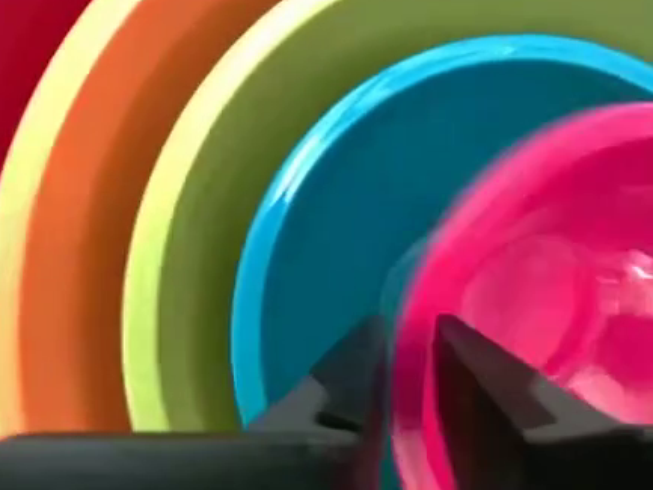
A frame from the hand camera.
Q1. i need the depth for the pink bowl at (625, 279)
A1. 120 mm

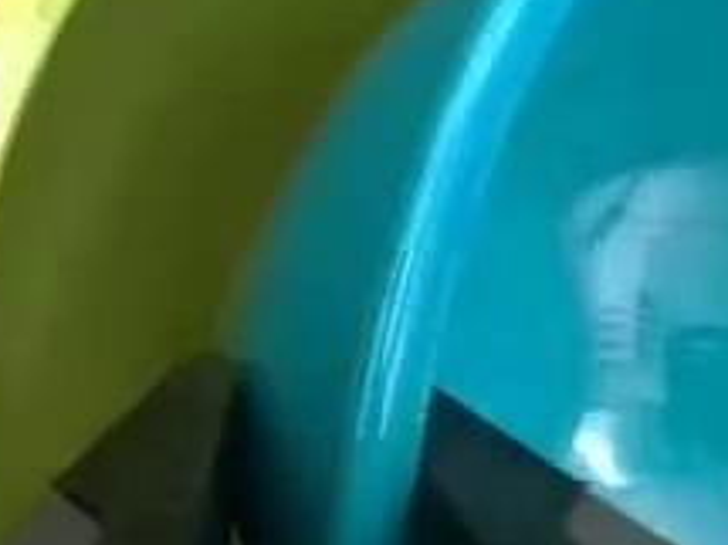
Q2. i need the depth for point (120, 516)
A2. 69 mm

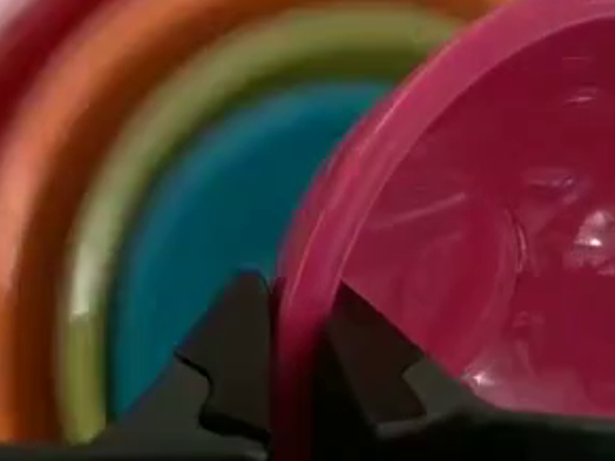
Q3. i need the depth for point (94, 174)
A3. 182 mm

